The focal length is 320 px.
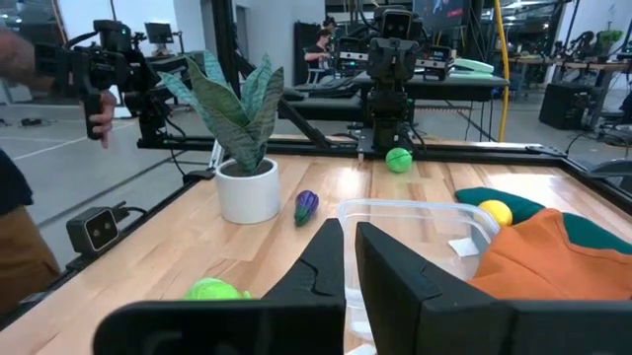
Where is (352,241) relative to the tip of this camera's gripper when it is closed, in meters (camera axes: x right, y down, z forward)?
(0.001, -0.001, -0.016)

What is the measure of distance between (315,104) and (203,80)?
747 millimetres

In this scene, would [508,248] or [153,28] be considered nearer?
[508,248]

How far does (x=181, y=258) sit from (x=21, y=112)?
18.675 ft

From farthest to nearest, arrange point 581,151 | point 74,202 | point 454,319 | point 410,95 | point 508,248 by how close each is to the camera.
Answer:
point 581,151 → point 74,202 → point 410,95 → point 508,248 → point 454,319

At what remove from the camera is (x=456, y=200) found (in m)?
0.540

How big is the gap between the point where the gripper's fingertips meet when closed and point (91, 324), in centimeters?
32.3

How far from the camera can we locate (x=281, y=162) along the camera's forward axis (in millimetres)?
739

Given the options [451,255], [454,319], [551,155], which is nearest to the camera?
[454,319]

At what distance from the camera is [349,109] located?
1.048 meters

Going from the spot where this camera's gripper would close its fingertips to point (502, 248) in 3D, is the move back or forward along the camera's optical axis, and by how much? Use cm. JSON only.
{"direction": "forward", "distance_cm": 16.4}

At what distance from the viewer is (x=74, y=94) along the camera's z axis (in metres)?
0.574

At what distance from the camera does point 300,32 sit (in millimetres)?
4896

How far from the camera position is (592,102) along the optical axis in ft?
13.452

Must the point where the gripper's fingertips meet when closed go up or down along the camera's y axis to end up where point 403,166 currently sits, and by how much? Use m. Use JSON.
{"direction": "up", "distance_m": 0.048}

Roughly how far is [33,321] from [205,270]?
16.5 cm

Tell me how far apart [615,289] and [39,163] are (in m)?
4.218

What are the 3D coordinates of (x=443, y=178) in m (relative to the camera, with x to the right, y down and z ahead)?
(0.257, -0.003, 0.627)

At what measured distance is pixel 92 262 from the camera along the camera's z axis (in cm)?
39.7

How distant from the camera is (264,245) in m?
0.429

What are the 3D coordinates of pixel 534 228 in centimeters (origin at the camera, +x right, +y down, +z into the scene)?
(26.0, 5.6, 37.1)

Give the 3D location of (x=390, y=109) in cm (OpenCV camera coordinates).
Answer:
(16.9, -15.4, 69.6)

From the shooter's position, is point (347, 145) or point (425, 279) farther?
point (347, 145)

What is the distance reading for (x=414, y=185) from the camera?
23.60 inches

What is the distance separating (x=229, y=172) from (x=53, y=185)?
303.5 cm

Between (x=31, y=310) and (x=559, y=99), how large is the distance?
18.272ft

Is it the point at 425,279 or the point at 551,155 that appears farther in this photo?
the point at 551,155
